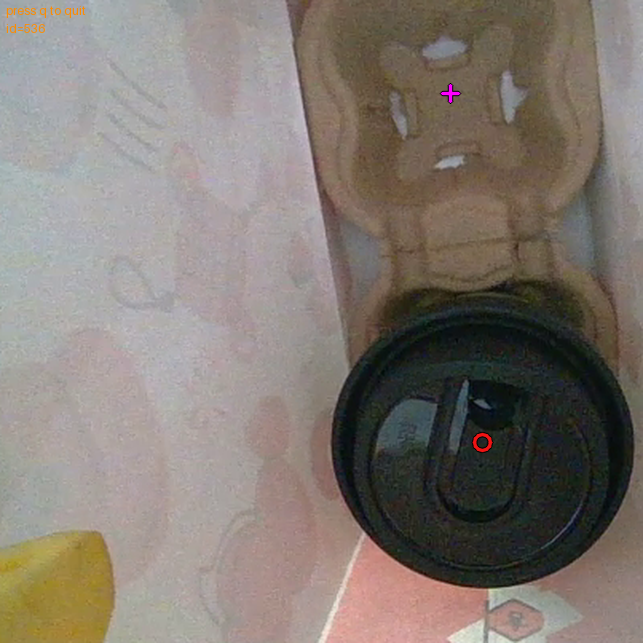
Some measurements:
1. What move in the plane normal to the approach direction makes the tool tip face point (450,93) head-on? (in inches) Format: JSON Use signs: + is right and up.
{"right_in": 0.6, "up_in": 1.8}
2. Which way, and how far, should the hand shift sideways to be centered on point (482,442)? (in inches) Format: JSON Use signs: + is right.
{"right_in": 0.7}
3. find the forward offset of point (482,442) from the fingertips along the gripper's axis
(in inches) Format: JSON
{"answer_in": 2.8}
